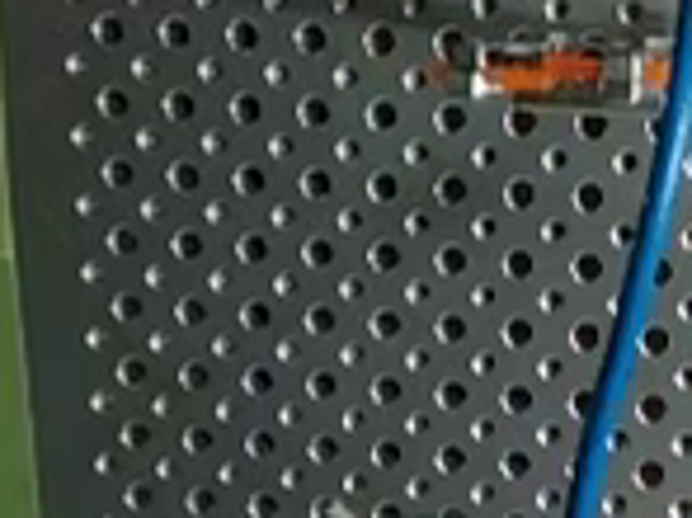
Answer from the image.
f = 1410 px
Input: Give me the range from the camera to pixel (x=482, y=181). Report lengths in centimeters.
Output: around 40.2 centimeters
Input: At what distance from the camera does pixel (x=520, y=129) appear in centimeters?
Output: around 40.0 centimeters
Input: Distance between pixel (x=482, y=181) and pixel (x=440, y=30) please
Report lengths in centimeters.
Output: around 4.2 centimeters
